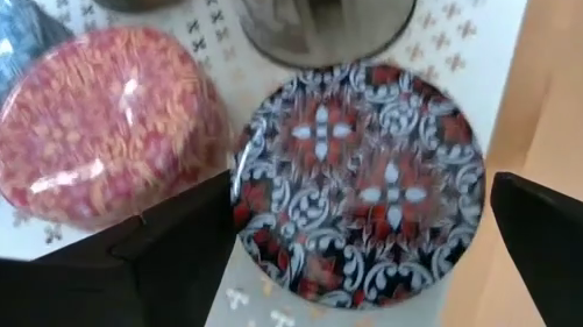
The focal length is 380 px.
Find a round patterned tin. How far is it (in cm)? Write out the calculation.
Position in the image: (357, 179)
Endpoints: (233, 185), (483, 185)
Span in the image = 483 - 233 = 250 px
Actual span ≈ 6.0 cm
Depth = focal length · actual span / span in the image = 380 · 6.0 / 250 = 9.1 cm
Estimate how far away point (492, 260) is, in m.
0.256
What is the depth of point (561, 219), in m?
0.078
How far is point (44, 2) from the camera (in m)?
0.185
